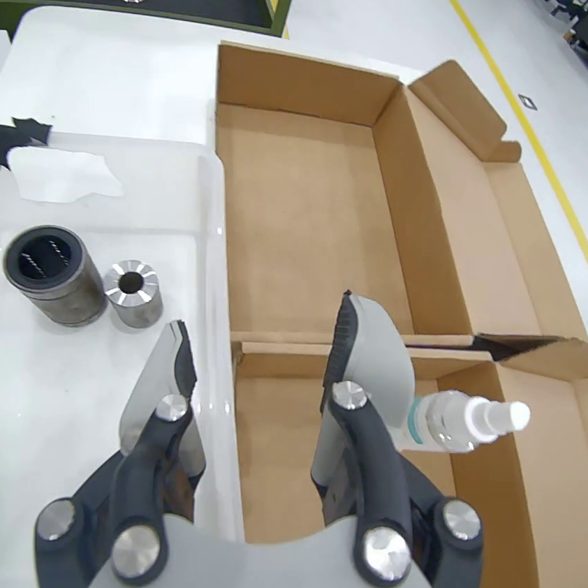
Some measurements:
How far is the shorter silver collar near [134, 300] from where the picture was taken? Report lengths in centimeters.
24.6cm.
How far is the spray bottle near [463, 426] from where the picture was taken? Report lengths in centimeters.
19.6cm.
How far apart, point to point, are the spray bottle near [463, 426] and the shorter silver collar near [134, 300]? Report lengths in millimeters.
236mm.
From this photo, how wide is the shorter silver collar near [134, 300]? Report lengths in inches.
1.5in.
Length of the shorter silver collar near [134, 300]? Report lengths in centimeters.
5.7cm.
